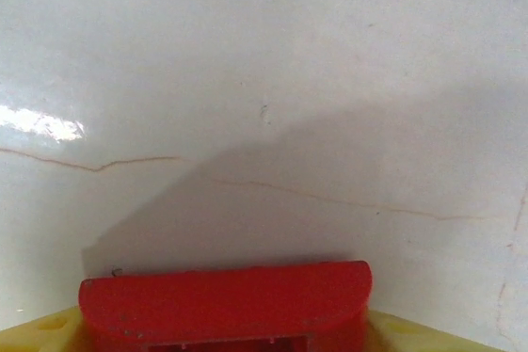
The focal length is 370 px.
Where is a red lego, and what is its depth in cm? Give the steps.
Pixel: (252, 344)
Edge pixels: (94, 349), (362, 340)
Apparent size = √((362 − 94)² + (349 − 340)²) = 268 px
True size ≈ 5.5 cm
Distance from the camera = focal length × true size / apparent size = 370 × 5.5 / 268 = 7.6 cm
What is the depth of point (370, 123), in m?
0.073
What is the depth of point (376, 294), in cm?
9.2
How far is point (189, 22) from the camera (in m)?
0.064
